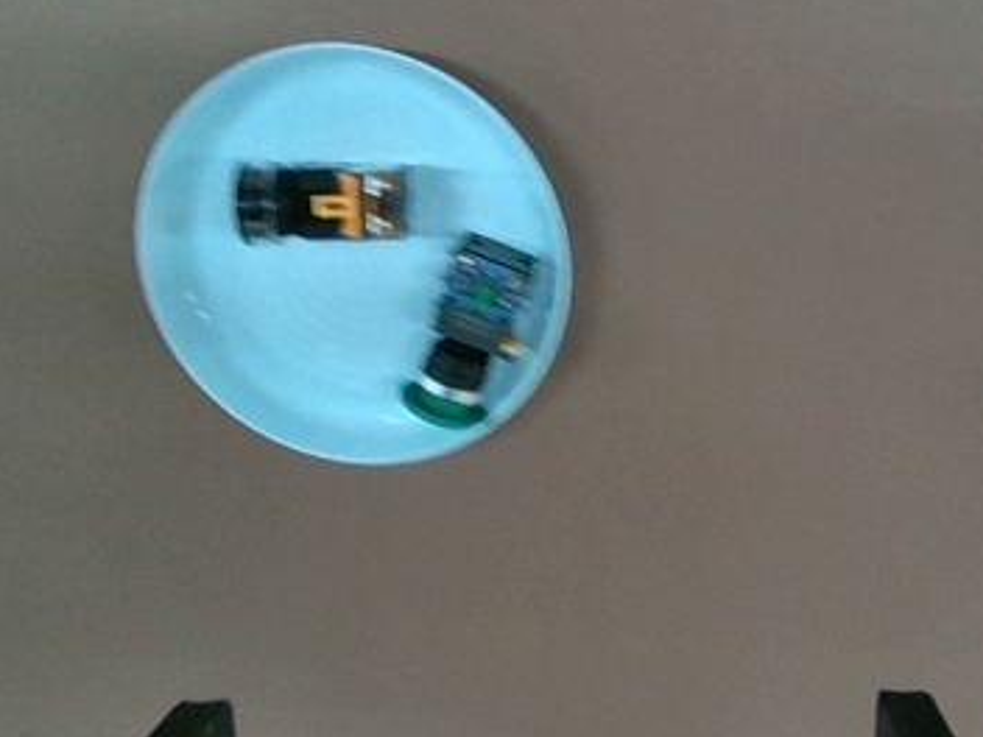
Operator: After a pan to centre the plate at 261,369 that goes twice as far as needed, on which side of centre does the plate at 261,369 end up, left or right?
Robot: right
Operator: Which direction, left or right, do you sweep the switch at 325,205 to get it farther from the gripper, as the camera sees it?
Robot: left
